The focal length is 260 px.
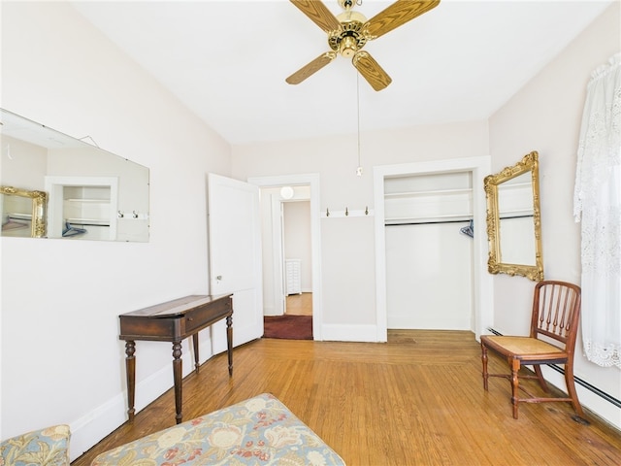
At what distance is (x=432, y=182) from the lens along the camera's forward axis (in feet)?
11.9

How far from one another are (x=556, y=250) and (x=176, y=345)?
302cm

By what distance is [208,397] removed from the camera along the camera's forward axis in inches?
85.4

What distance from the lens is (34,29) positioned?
1.37 meters

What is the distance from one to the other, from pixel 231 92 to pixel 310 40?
0.97 meters

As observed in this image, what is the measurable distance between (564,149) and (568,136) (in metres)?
0.09

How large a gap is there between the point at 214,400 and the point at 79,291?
1.31m

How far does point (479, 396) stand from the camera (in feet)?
6.84

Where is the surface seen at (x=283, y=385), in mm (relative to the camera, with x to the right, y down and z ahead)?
(-240, 1376, 2332)

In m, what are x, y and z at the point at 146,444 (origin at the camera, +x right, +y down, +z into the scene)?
(-0.68, 0.87, 1.07)

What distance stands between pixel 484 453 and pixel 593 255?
141cm

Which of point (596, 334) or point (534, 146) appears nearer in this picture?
point (596, 334)

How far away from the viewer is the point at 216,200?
2986 millimetres

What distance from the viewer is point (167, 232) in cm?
236

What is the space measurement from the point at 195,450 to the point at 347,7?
2166 mm

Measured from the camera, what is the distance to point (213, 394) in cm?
221

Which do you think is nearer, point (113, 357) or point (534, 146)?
point (113, 357)

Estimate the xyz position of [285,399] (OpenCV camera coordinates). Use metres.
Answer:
(-0.20, 1.36, 2.12)

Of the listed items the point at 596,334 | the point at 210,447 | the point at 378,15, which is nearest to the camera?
the point at 210,447

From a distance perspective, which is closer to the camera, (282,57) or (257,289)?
(282,57)

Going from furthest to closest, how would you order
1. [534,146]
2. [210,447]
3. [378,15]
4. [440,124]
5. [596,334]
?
[440,124] → [534,146] → [596,334] → [378,15] → [210,447]

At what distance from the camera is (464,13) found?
165 cm

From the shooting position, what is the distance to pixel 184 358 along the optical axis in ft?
8.32
